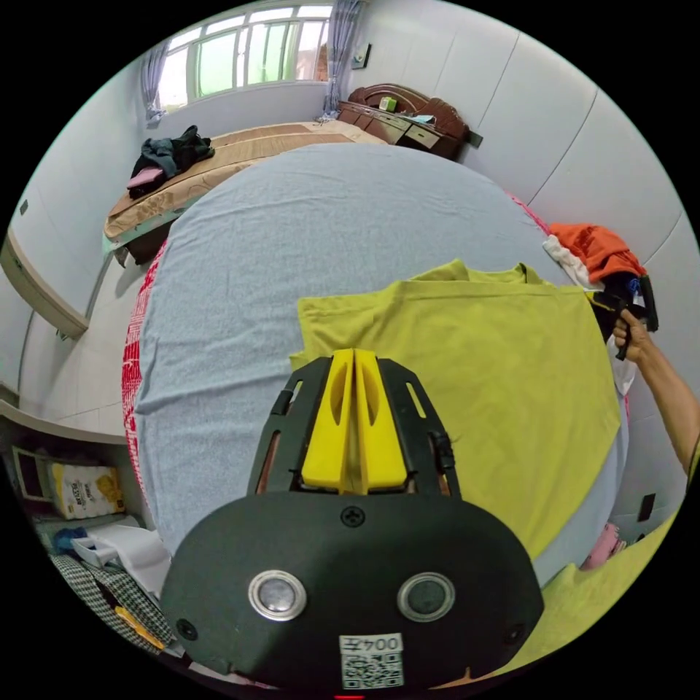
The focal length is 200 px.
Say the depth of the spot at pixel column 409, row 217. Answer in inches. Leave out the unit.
13.4
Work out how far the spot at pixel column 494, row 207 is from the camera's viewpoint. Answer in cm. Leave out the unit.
47.2
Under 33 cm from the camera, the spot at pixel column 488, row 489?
Yes
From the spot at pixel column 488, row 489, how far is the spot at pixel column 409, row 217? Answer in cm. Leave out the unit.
45.8
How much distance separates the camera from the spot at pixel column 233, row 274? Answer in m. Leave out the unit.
0.245
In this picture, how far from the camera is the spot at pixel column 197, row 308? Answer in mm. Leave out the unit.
221
